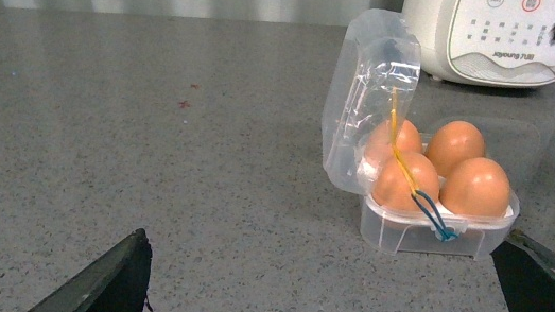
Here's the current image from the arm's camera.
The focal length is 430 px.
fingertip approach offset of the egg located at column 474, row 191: 0.13 meters.
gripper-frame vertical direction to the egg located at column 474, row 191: Down.
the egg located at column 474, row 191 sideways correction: 0.10 meters right.
